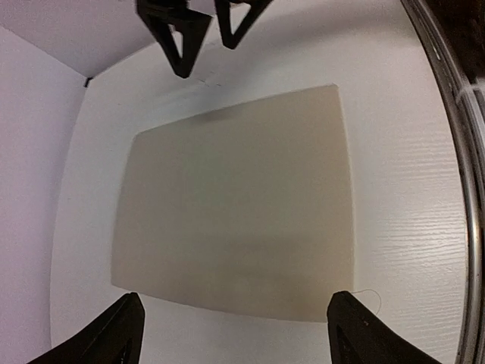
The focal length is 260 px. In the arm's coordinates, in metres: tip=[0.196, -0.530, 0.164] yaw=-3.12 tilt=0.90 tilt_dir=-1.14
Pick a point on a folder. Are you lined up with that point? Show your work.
Folder: pixel (235, 205)
Going straight down, the gripper lands at: (308, 286)
Gap right in the picture ≈ -0.074 m
Gap up in the picture ≈ 0.086 m
Picture right, in the arm's axes = (cos(yaw), sin(yaw)) = (cos(-3.12), sin(-3.12)) = (-1.000, -0.022)
Picture up, in the arm's axes = (-sin(yaw), cos(yaw)) = (0.022, -1.000)
Move = gap right × picture right + gap up × picture up = -0.074 × (-1.000, -0.022) + 0.086 × (0.022, -1.000) = (0.076, -0.084) m
Goal = tip + move = (0.196, -0.530) + (0.076, -0.084) = (0.272, -0.614) m
Distance to move = √(0.076² + (-0.084)²) = 0.113 m
Lined up (within 0.02 m)? 0.113 ≥ 0.02, so no
